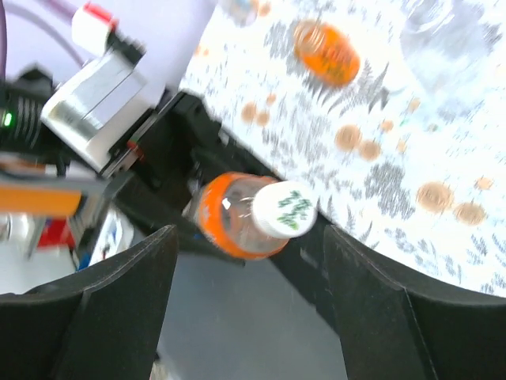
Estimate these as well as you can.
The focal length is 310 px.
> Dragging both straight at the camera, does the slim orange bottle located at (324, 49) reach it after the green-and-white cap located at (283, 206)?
yes
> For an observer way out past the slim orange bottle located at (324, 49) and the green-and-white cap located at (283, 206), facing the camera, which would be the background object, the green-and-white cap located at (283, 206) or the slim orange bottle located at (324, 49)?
the green-and-white cap
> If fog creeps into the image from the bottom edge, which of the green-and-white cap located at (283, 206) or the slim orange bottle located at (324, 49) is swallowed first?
the green-and-white cap
